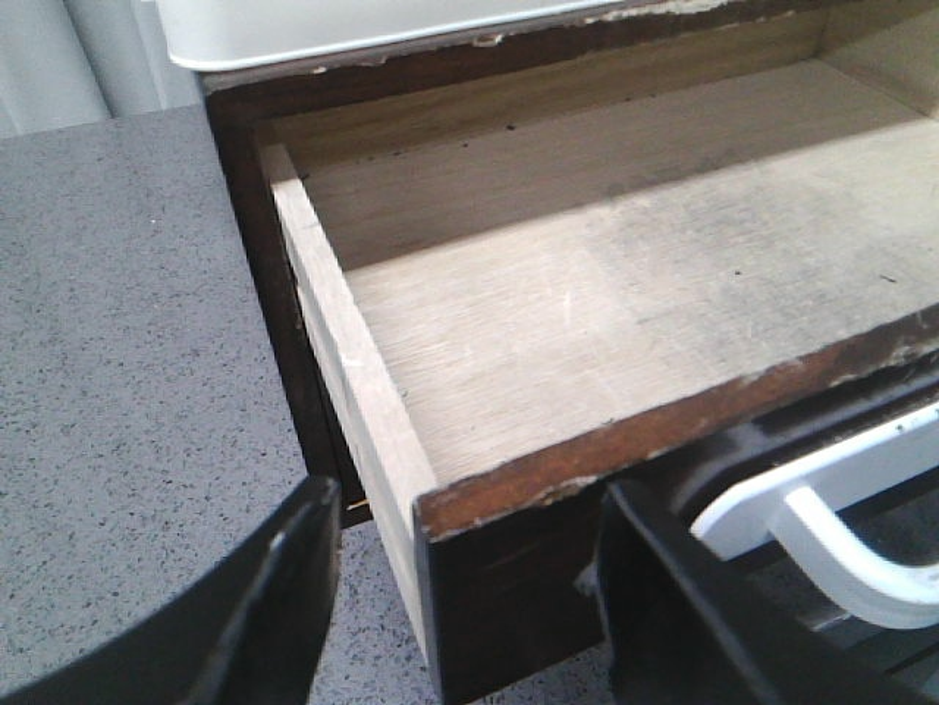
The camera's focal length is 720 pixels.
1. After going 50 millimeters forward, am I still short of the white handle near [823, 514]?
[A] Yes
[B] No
[B] No
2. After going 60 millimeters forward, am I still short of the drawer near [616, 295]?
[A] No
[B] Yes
[B] Yes
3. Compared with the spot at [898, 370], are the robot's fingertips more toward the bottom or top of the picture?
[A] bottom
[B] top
[A] bottom
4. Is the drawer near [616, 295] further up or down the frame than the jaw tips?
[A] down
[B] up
[B] up
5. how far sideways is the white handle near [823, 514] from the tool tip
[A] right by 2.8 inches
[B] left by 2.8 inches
[A] right by 2.8 inches
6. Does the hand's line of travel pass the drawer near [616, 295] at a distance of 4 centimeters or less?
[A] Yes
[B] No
[B] No
